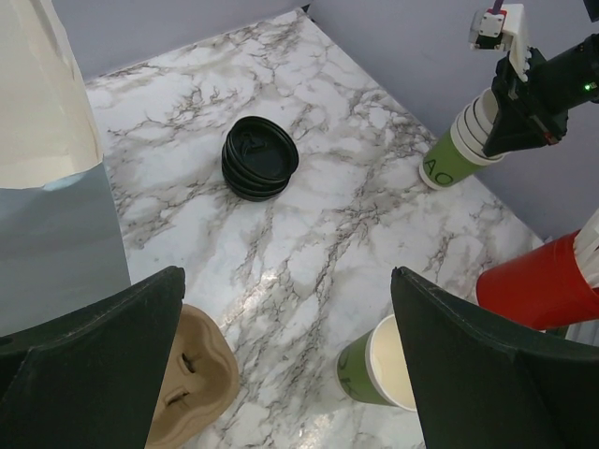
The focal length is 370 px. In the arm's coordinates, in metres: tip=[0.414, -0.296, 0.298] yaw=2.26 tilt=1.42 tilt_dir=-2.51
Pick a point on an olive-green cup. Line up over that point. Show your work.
Olive-green cup: at (360, 371)
Spot straight below the gripper: (210, 366)
Error right in the image ≈ 0.137 m
Error up in the image ≈ -0.002 m
Image right, in the arm's axes = (cos(yaw), sin(yaw)) = (cos(2.26), sin(2.26)) = (-0.636, 0.772)
Image up, in the arm's axes = (-sin(yaw), cos(yaw)) = (-0.772, -0.636)
Move = error right * image right + error up * image up = 0.137 * (-0.636, 0.772) + (-0.002) * (-0.772, -0.636) = (-0.086, 0.107) m
New position = tip + move = (0.414, -0.296) + (-0.086, 0.107) = (0.328, -0.189) m
Distance to move = sqrt((-0.086)^2 + 0.107^2) = 0.137 m
Already lined up (within 0.02 m)? 0.137 >= 0.02, so no
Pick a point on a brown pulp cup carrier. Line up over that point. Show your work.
Brown pulp cup carrier: at (200, 383)
Spot straight below the gripper: (210, 366)
Error right in the image ≈ -0.005 m
Error up in the image ≈ -0.010 m
Image right, in the arm's axes = (cos(yaw), sin(yaw)) = (cos(2.26), sin(2.26)) = (-0.636, 0.772)
Image up, in the arm's axes = (-sin(yaw), cos(yaw)) = (-0.772, -0.636)
Move = error right * image right + error up * image up = -0.005 * (-0.636, 0.772) + (-0.010) * (-0.772, -0.636) = (0.011, 0.003) m
New position = tip + move = (0.414, -0.296) + (0.011, 0.003) = (0.425, -0.293) m
Distance to move = sqrt(0.011^2 + 0.003^2) = 0.011 m
Already lined up (within 0.02 m)? 0.011 < 0.02, so yes
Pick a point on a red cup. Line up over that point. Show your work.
Red cup: at (539, 289)
Spot straight below the gripper: (210, 366)
Error right in the image ≈ 0.392 m
Error up in the image ≈ 0.106 m
Image right, in the arm's axes = (cos(yaw), sin(yaw)) = (cos(2.26), sin(2.26)) = (-0.636, 0.772)
Image up, in the arm's axes = (-sin(yaw), cos(yaw)) = (-0.772, -0.636)
Move = error right * image right + error up * image up = 0.392 * (-0.636, 0.772) + 0.106 * (-0.772, -0.636) = (-0.331, 0.235) m
New position = tip + move = (0.414, -0.296) + (-0.331, 0.235) = (0.083, -0.061) m
Distance to move = sqrt((-0.331)^2 + 0.235^2) = 0.406 m
Already lined up (within 0.02 m)? 0.406 >= 0.02, so no
